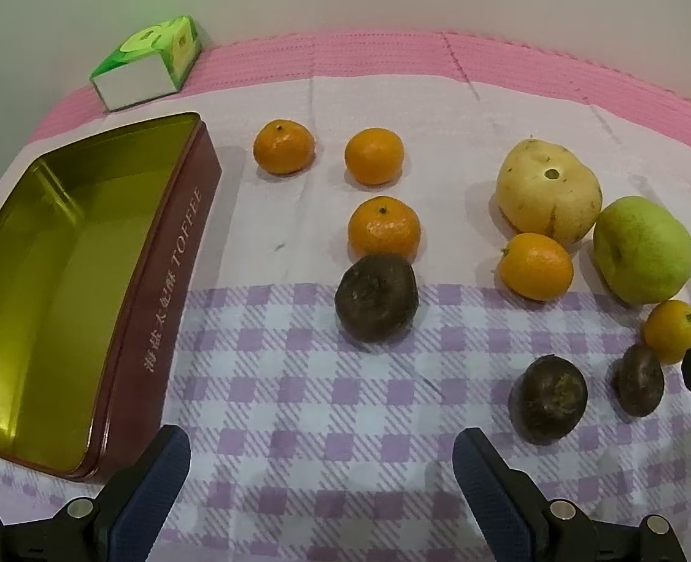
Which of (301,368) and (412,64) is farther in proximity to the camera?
(412,64)

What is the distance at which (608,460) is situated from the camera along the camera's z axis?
14.1 centimetres

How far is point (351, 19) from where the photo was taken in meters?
0.400

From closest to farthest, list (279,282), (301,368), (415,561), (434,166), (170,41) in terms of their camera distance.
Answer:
(415,561), (301,368), (279,282), (434,166), (170,41)

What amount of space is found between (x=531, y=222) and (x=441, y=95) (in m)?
0.182

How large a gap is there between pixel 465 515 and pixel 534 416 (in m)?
0.053

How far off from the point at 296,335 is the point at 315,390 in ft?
0.101

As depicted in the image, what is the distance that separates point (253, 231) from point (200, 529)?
17.0 cm

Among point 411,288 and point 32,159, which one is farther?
point 32,159

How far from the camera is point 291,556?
0.128m

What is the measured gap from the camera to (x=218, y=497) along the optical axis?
14.3 centimetres

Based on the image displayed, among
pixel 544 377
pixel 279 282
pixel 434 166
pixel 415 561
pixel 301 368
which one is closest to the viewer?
pixel 415 561

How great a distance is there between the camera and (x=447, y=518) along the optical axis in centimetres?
13.4

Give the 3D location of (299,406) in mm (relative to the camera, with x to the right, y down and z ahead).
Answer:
(-21, 58, 166)

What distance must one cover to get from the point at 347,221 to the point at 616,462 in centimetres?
20.6

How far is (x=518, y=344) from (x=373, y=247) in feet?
0.296

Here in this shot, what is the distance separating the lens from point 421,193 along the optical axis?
0.239m

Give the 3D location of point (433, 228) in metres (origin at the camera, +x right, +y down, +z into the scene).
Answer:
(0.053, -0.032, 0.221)

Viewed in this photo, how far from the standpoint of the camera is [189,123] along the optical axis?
0.770 ft

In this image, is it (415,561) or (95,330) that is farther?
(95,330)

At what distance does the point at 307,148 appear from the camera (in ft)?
0.797

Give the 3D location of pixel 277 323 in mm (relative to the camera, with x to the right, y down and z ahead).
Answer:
(-35, 21, 190)

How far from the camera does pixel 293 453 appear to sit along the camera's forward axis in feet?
0.506
